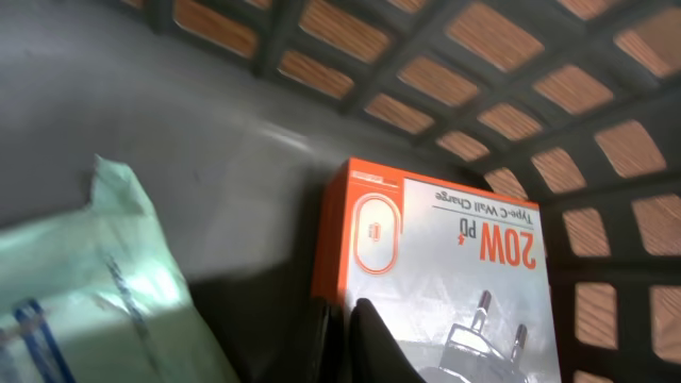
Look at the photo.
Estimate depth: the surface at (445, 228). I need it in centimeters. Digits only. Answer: 10.8
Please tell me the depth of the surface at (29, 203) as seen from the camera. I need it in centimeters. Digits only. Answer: 9.8
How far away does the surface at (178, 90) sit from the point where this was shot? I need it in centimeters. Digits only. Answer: 11.9
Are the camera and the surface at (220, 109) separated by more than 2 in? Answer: yes
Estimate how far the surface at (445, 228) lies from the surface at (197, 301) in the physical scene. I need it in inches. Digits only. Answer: 3.3
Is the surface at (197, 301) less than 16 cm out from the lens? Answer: yes
